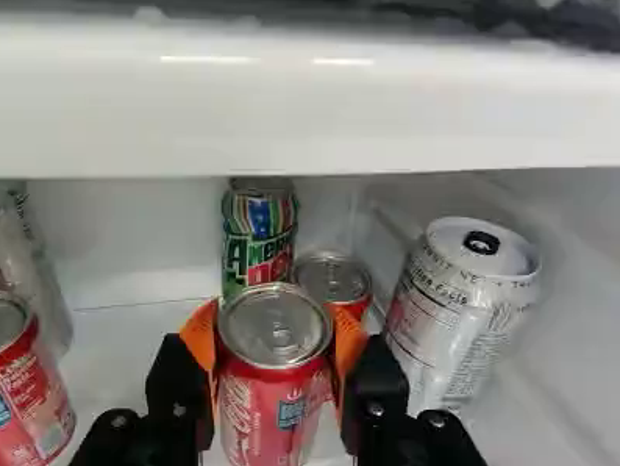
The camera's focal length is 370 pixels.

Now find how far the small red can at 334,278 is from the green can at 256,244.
Approximately 8.5 cm
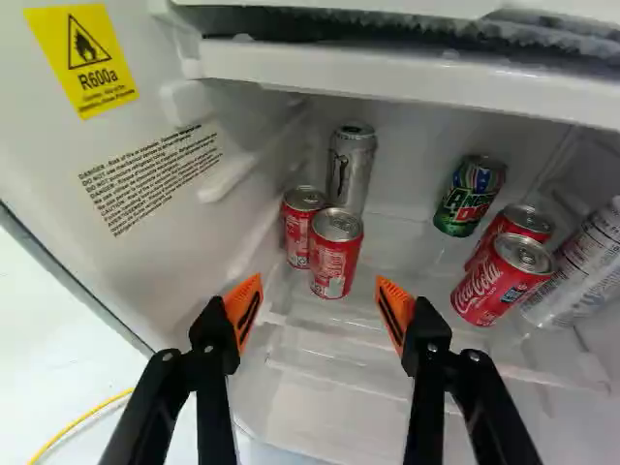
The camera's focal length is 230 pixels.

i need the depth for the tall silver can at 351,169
Approximately 31.0 cm
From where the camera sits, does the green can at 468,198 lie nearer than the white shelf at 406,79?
No
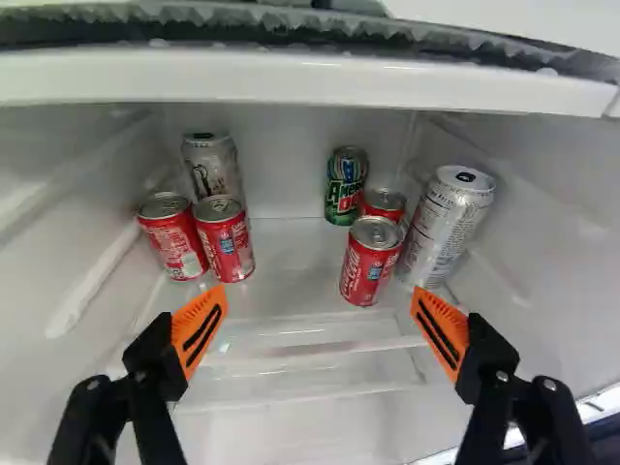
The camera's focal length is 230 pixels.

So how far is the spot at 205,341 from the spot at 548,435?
Approximately 17.1 cm
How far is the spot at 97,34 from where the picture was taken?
Approximately 8.4 cm
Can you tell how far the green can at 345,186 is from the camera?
Approximately 36.0 cm
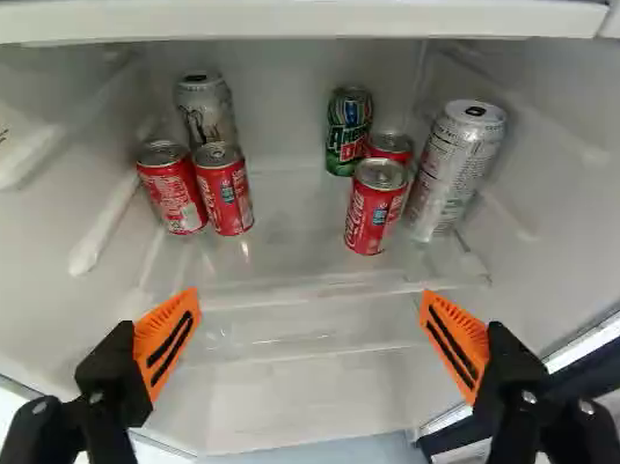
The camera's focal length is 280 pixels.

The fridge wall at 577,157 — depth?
Approximately 20.8 cm
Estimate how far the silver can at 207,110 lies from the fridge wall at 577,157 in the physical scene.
Approximately 34.9 cm
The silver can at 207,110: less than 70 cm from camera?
Yes
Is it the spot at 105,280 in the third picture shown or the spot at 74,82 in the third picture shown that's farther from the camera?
The spot at 105,280 in the third picture shown
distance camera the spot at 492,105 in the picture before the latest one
Approximately 11.0 cm
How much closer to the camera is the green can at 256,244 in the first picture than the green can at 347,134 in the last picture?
9.7 cm
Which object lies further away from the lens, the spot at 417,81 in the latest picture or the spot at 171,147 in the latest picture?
The spot at 417,81 in the latest picture
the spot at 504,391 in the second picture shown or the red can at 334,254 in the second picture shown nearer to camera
The spot at 504,391 in the second picture shown
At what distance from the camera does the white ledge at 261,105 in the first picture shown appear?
Approximately 4.6 cm
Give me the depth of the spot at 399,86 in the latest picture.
Approximately 41.8 cm
